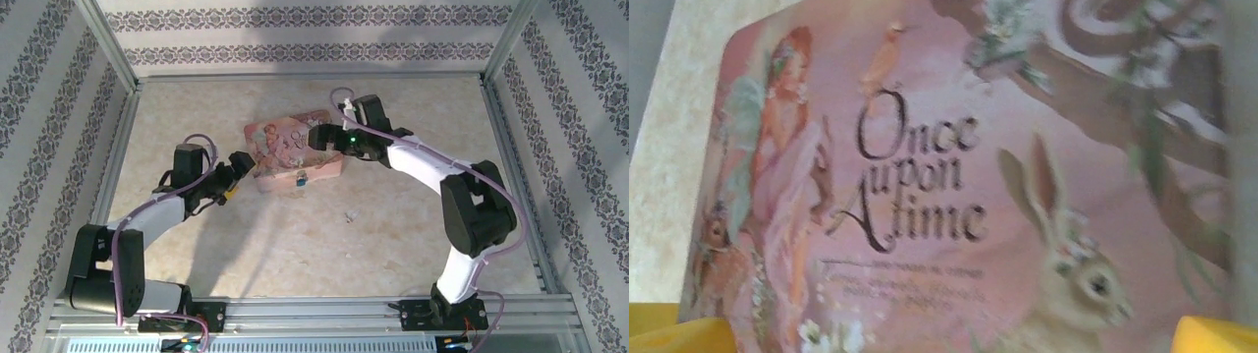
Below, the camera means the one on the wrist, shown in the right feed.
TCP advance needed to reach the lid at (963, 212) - 5.1 cm.
